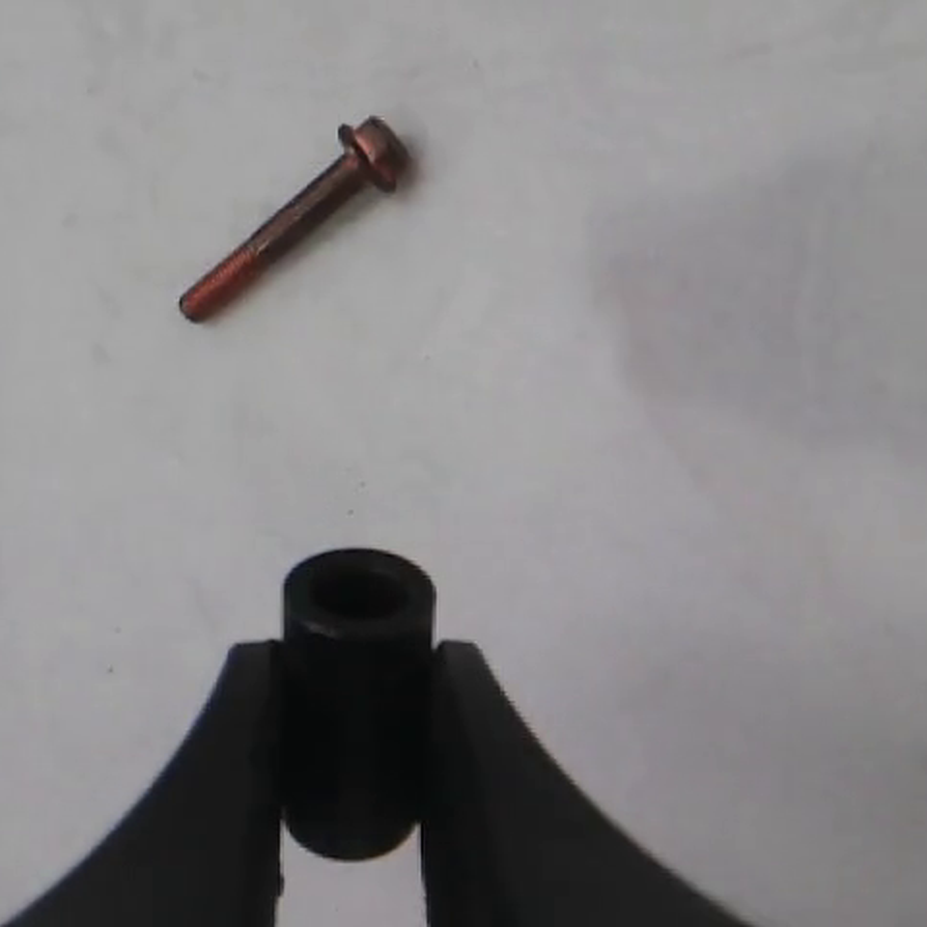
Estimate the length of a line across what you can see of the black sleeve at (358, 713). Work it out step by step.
Actual span ≈ 3.5 cm
Opposite edges: (358, 549), (358, 860)
Span in pixels = 860 - 549 = 311 px
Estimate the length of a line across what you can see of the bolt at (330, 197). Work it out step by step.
Actual span ≈ 5.8 cm
Opposite edges: (233, 301), (393, 131)
Span in pixels = √((393 - 233)² + (301 - 131)²) = 233 px
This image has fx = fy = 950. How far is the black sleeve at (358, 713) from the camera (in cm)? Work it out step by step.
Depth = focal length · actual span / span in pixels = 950 · 3.5 / 311 = 10.7 cm
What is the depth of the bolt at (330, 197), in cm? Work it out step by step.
Depth = focal length · actual span / span in pixels = 950 · 5.8 / 233 = 23.6 cm
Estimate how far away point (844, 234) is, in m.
0.201
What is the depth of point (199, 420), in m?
0.251
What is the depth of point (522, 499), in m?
0.227
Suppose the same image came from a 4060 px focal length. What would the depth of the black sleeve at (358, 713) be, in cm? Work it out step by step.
Depth = focal length · actual span / span in pixels = 4060 · 3.5 / 311 = 45.7 cm
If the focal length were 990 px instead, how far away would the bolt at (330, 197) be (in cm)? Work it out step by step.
Depth = focal length · actual span / span in pixels = 990 · 5.8 / 233 = 24.6 cm
